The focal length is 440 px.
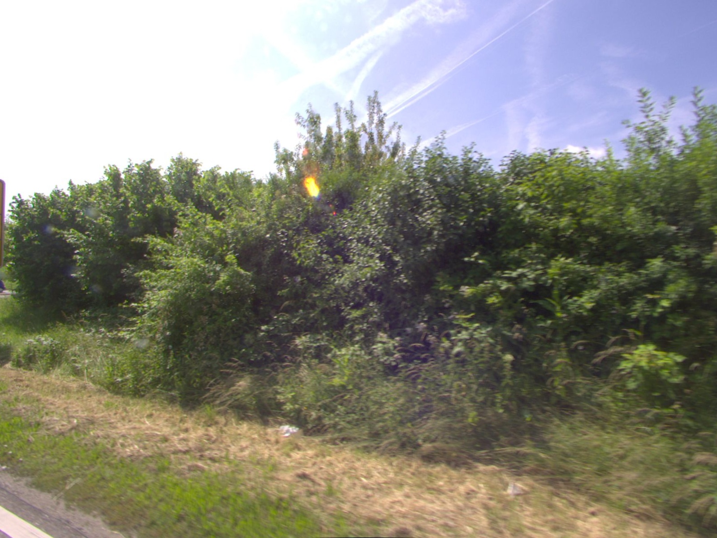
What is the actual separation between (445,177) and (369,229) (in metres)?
1.42

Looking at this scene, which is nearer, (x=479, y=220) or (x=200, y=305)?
(x=479, y=220)

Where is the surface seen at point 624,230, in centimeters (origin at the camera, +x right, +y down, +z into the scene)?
(314, -43, 516)

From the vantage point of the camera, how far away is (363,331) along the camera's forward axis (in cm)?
673

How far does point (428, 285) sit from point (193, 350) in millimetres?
4135

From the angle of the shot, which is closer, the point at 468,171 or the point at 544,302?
the point at 544,302

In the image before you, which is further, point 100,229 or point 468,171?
point 100,229

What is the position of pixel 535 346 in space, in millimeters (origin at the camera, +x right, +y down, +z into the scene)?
(2168, 920, 5358)

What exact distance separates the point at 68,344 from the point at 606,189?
11.1 metres

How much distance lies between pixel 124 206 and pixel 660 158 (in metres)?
11.6

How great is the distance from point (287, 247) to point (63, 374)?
5274 millimetres

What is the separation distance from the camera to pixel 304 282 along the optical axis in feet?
27.3

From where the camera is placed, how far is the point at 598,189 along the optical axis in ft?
17.5

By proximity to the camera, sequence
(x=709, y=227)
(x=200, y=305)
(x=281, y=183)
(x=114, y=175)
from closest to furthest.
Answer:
1. (x=709, y=227)
2. (x=200, y=305)
3. (x=281, y=183)
4. (x=114, y=175)

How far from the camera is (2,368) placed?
31.7ft

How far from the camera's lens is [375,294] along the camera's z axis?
293 inches

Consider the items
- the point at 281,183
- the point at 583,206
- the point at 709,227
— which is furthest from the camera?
the point at 281,183

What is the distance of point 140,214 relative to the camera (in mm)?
11107

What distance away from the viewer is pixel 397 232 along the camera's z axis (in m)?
6.22

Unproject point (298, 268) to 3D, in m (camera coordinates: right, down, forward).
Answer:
(-1.14, -0.01, 8.37)

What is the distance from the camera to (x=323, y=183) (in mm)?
9433

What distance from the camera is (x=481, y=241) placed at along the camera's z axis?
7482mm

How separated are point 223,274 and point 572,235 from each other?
5497 millimetres
